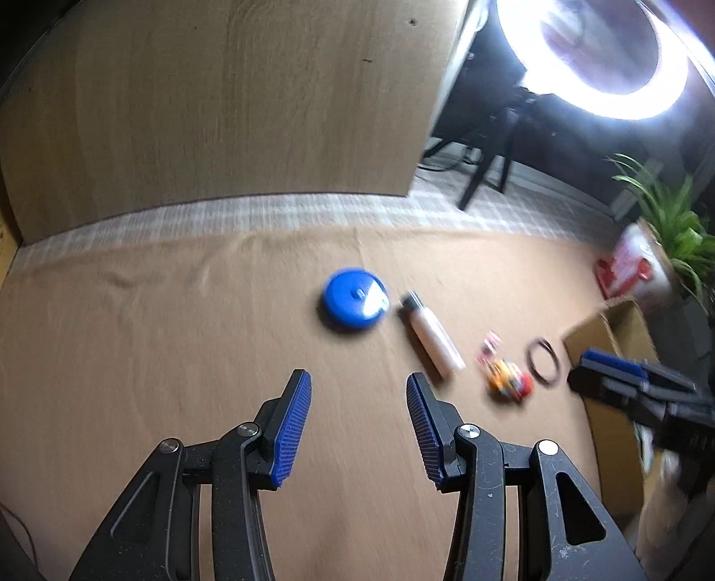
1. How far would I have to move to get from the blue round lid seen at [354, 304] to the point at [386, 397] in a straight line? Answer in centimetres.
7.2 centimetres
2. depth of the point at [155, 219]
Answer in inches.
8.7 inches
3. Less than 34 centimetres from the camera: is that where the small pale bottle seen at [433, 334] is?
Yes
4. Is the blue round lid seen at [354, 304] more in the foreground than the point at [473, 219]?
Yes
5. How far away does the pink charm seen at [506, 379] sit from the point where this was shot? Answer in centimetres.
19.6 centimetres
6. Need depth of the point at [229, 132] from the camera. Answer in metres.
0.201 metres
